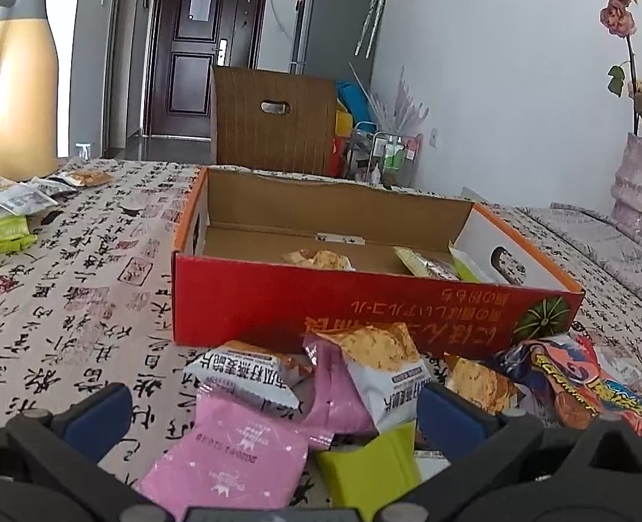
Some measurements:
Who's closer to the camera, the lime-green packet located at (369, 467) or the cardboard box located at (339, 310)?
The lime-green packet

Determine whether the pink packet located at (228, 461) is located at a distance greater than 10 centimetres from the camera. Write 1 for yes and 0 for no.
1

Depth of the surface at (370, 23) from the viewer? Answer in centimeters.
289.8 centimetres

